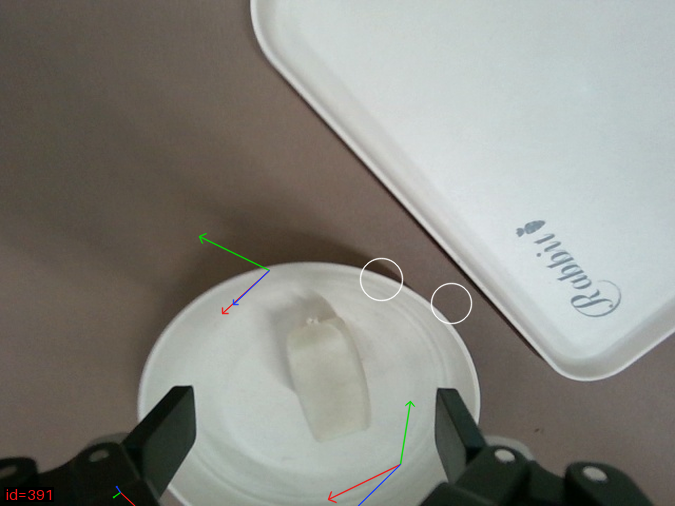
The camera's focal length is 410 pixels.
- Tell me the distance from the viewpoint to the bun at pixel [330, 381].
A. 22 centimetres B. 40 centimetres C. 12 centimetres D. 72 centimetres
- A
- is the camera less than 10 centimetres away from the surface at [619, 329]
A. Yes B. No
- B
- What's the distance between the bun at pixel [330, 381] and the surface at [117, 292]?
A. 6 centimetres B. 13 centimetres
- B
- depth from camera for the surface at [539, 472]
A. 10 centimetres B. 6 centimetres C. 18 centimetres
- A
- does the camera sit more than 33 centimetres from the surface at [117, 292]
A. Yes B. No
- B
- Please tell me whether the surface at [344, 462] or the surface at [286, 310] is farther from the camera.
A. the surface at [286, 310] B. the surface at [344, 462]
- B
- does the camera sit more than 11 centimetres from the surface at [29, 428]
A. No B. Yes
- B
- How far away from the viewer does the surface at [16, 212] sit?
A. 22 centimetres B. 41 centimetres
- A
